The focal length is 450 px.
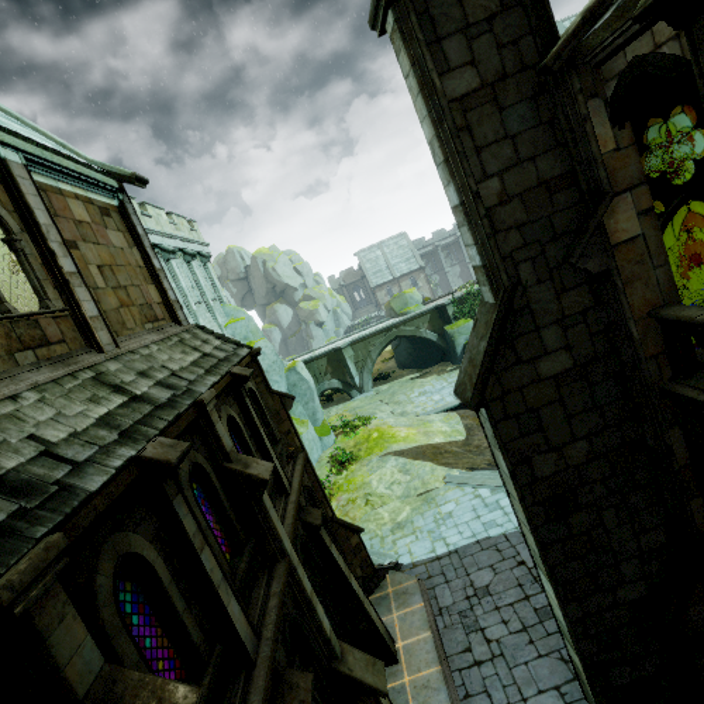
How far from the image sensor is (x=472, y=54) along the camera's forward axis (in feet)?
22.3

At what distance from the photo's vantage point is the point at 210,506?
25.6 ft

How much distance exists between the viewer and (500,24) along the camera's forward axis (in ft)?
22.2

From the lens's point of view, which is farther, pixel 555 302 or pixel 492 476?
pixel 492 476

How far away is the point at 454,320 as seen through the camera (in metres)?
37.8

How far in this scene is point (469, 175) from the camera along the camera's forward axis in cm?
702

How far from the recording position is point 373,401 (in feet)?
119

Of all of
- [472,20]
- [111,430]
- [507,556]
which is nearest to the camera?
[111,430]

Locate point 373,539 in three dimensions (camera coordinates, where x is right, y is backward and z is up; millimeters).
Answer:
(884, -18498, -7713)

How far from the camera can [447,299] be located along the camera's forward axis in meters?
37.8

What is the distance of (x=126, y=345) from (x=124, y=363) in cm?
91

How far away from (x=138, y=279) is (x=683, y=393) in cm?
1138

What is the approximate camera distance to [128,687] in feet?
12.8

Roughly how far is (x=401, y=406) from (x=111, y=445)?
28.0 meters

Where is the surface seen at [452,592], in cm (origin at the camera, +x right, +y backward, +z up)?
(316, -1426, -756)

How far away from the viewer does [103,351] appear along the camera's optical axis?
797 cm

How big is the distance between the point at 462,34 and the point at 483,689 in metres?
13.6

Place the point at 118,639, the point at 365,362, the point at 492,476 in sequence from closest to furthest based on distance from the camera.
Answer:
the point at 118,639
the point at 492,476
the point at 365,362

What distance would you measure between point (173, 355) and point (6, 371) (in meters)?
3.99

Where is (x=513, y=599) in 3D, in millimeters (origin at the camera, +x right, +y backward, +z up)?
(4648, -13151, -7144)

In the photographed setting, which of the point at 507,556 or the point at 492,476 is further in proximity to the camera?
the point at 492,476

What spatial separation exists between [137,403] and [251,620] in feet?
12.3
